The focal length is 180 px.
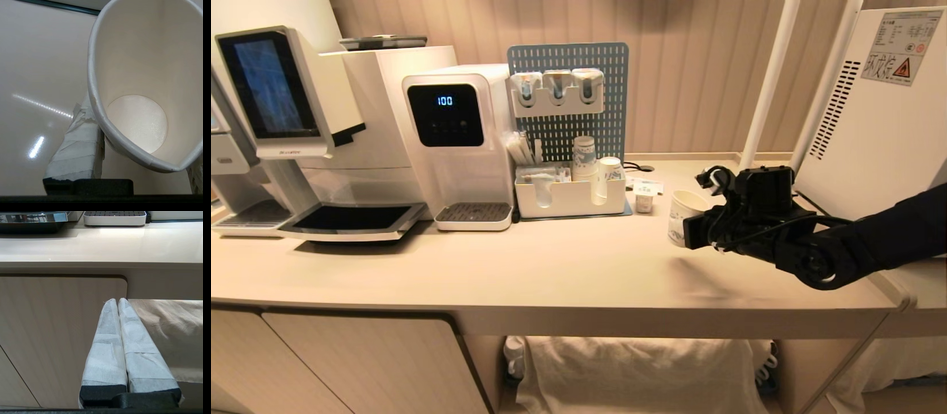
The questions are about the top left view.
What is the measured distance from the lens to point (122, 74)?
150 mm

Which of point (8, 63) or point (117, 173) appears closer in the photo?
point (117, 173)

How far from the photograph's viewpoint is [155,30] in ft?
0.381

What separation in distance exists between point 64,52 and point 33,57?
0.143 feet

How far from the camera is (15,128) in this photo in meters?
0.227

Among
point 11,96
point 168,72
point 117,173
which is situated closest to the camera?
point 168,72

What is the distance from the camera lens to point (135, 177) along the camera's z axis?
0.598 feet

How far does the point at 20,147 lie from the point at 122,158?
113 mm

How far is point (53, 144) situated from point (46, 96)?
0.063 m

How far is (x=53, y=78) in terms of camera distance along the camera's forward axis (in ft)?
0.829

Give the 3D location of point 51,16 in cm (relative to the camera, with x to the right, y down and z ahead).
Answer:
(-8.0, -13.8, 31.1)

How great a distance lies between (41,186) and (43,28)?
0.230 meters

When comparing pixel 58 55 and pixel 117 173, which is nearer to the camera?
pixel 117 173

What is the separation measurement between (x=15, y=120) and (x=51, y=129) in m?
0.047

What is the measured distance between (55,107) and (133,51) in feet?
0.444

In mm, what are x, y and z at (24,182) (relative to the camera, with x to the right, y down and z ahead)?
(-78, 83, 197)

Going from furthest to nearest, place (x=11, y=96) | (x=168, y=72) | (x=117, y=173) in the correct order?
(x=11, y=96) > (x=117, y=173) > (x=168, y=72)

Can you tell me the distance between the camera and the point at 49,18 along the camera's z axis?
309 millimetres

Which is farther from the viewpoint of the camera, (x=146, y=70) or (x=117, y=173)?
(x=117, y=173)

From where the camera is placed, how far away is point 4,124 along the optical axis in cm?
23.1

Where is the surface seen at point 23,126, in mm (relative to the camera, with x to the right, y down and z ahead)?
(-89, 29, 226)

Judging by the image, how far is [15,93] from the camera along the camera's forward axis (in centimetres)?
24.9

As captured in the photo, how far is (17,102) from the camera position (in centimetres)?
24.3
